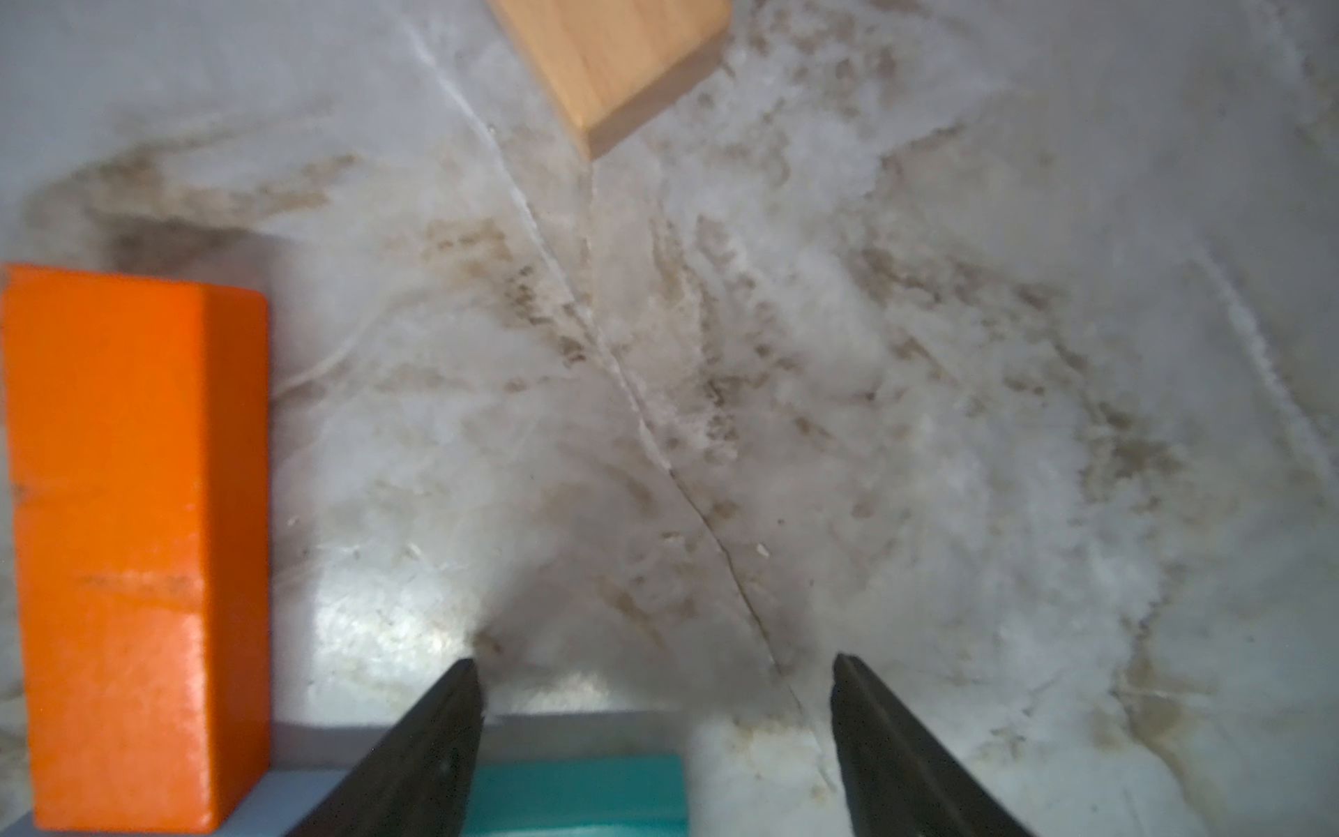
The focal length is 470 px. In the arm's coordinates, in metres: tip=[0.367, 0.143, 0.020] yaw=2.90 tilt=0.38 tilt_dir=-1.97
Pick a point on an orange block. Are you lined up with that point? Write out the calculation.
Orange block: at (137, 361)
Going straight down, the gripper lands at: (661, 669)
Offset right in the image: about -0.082 m
Offset up in the image: about 0.059 m
Image right, in the arm's axes = (cos(yaw), sin(yaw)) = (cos(2.90), sin(2.90)) = (-0.971, 0.239)
Image up, in the arm's axes = (-sin(yaw), cos(yaw)) = (-0.239, -0.971)
Move = offset right * image right + offset up * image up = -0.082 * (-0.971, 0.239) + 0.059 * (-0.239, -0.971) = (0.066, -0.077) m
New position = tip + move = (0.367, 0.143) + (0.066, -0.077) = (0.433, 0.066) m
Length of the move = sqrt(0.066^2 + (-0.077)^2) = 0.101 m
Lined up (within 0.02 m)? 0.101 >= 0.02, so no
